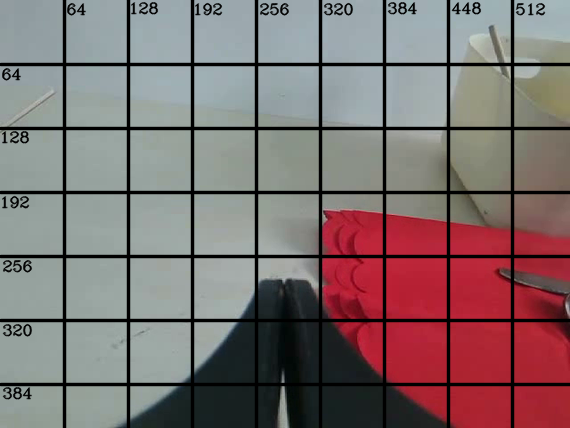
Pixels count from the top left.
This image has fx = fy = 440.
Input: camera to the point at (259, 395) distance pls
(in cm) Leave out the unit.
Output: 6.6
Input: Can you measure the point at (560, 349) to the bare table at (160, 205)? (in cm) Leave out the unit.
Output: 37.2
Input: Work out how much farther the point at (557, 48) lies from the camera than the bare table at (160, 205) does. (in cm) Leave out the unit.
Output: 13.3
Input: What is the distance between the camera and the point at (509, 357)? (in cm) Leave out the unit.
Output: 31.8
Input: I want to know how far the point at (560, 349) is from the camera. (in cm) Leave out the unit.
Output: 32.6
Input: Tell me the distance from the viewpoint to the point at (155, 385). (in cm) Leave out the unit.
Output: 28.8
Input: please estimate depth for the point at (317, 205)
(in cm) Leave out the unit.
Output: 49.0
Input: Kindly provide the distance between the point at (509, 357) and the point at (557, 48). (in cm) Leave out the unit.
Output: 46.2
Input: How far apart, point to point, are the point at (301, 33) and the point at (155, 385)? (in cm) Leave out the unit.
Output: 50.4
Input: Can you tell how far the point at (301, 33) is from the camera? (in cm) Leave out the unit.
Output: 63.0
